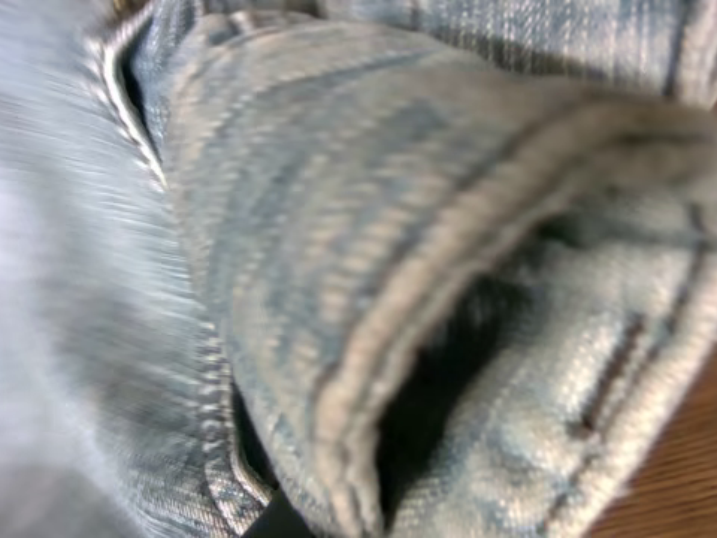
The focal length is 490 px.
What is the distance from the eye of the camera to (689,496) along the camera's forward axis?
13.9cm

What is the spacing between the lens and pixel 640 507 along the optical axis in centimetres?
14.4

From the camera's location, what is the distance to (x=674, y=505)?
0.140 metres

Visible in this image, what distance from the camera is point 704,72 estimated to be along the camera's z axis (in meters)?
0.123

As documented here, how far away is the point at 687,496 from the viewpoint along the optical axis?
13.9cm

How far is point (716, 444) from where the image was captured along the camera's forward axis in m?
0.134

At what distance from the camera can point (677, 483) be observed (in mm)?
139

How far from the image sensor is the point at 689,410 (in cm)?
13.6

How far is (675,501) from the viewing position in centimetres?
14.0
